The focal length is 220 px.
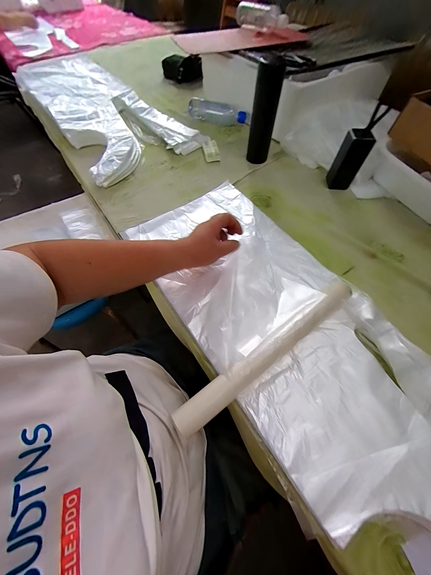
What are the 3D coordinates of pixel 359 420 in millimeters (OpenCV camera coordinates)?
(213, 196, 326)

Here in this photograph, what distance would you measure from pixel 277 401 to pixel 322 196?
51.9 centimetres

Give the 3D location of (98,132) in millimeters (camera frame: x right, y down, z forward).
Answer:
(-367, -487, 692)

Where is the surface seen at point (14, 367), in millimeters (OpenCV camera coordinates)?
(-169, 67, 186)

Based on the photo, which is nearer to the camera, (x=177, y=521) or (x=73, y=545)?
(x=73, y=545)

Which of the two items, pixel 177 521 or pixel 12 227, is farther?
pixel 12 227

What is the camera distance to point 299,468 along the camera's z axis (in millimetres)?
295

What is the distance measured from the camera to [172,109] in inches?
35.24

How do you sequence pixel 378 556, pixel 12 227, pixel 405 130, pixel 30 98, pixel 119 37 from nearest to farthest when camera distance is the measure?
pixel 378 556 < pixel 405 130 < pixel 12 227 < pixel 30 98 < pixel 119 37

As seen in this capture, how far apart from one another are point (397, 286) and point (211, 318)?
1.276ft

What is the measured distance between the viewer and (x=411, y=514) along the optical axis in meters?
0.276

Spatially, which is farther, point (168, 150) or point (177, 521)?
point (168, 150)

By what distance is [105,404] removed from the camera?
0.754 feet

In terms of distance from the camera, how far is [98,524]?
0.175 m

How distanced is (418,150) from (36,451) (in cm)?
90.1

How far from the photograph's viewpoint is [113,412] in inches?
9.16

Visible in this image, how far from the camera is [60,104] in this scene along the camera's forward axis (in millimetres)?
767

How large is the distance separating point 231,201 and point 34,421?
0.538 m

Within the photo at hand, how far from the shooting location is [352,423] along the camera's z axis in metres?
0.324

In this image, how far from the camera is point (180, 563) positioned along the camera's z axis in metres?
0.280

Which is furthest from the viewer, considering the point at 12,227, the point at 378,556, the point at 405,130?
the point at 12,227

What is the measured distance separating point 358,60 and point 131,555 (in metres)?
1.108

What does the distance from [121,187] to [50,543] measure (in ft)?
2.207
